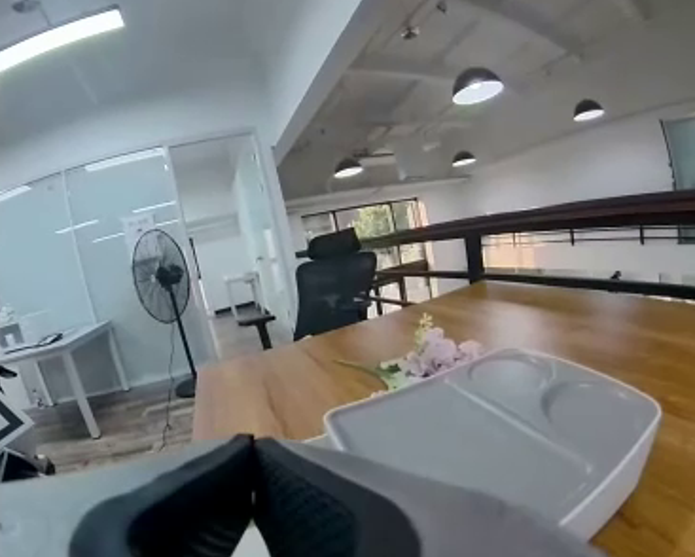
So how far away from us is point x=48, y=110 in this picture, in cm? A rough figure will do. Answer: 171cm
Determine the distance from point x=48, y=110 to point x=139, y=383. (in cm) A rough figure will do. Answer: 323cm
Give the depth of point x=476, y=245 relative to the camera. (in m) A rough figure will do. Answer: 1.24m
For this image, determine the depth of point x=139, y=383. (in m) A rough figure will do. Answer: 2.29m
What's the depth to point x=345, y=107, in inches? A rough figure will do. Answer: 199in
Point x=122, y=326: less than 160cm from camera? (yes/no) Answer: No
